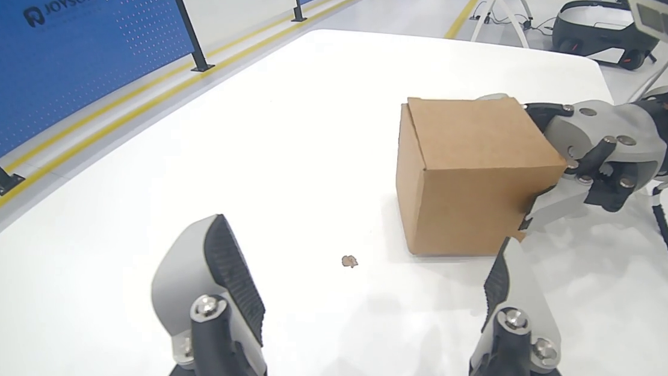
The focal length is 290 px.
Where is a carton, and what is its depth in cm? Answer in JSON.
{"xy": [469, 178], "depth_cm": 16.3}
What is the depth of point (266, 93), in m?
0.444
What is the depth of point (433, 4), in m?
3.336
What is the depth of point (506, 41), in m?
2.402
